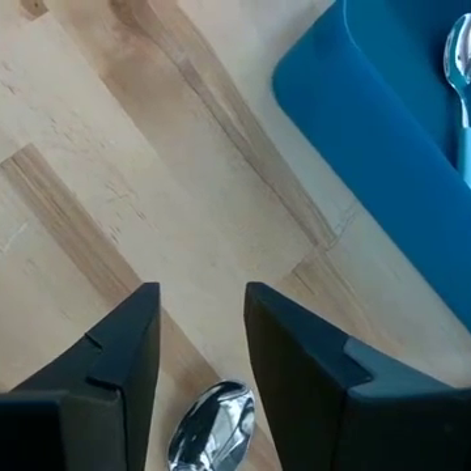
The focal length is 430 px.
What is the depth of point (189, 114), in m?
0.213
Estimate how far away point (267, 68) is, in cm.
22.9
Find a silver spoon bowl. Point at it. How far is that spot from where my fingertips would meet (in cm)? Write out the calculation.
Where the fingertips would meet: pixel (215, 308), depth ≈ 10.9 cm
Silver spoon bowl: pixel (213, 425), depth ≈ 18.9 cm
Ahead = object depth - fingertip depth = 18.9 - 10.9 = 8.0 cm
Right of the fingertips ≈ 0.7 cm
Down from the fingertips ≈ 6.6 cm
Distance = √(ahead² + right² + down²) = √(8.0² + 0.7² + 6.6²) = 10.4 cm
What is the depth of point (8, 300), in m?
0.182
